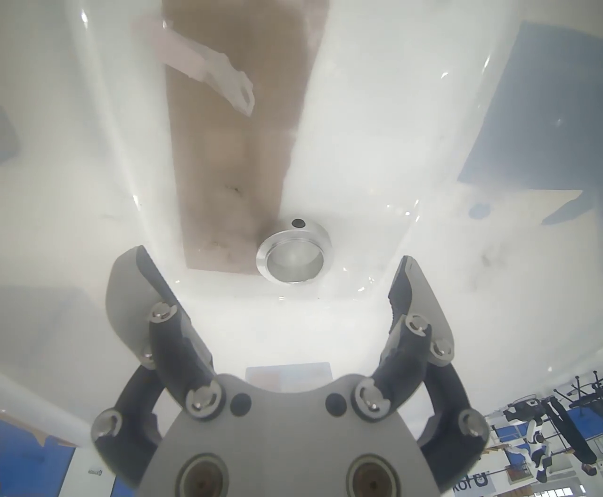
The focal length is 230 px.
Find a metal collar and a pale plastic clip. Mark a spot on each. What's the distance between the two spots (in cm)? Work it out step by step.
Metal collar: pixel (292, 257), depth ≈ 16.1 cm
Pale plastic clip: pixel (220, 80), depth ≈ 9.4 cm
Gap in the image plane ≈ 8.5 cm
Depth gap = 16.1 - 9.4 = 6.7 cm
Distance = √(gap in the image plane² + depth gap²) = √(8.5² + 6.7²) = 10.8 cm
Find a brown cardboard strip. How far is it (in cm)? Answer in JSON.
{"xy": [225, 155], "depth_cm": 11.5}
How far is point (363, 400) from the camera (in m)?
0.06
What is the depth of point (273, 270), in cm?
15.6
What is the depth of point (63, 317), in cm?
16.9
